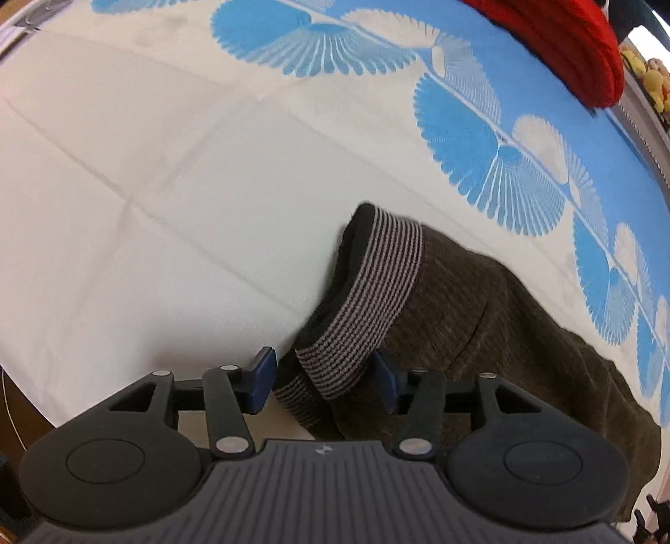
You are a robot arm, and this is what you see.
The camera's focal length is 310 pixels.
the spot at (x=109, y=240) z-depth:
20.5 centimetres
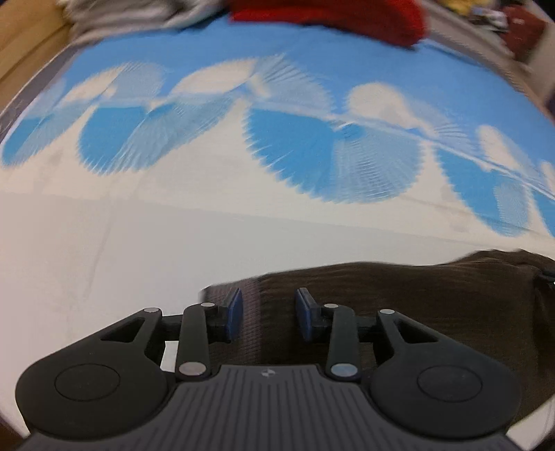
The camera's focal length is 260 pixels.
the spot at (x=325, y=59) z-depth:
44.2 centimetres
